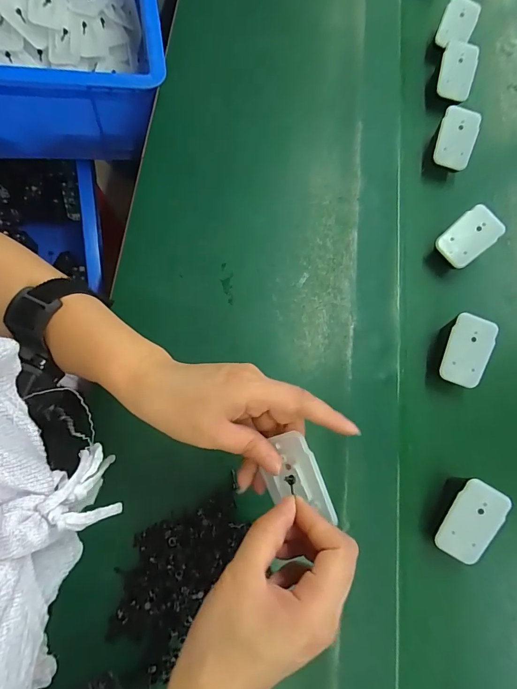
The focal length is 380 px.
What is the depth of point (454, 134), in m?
0.43
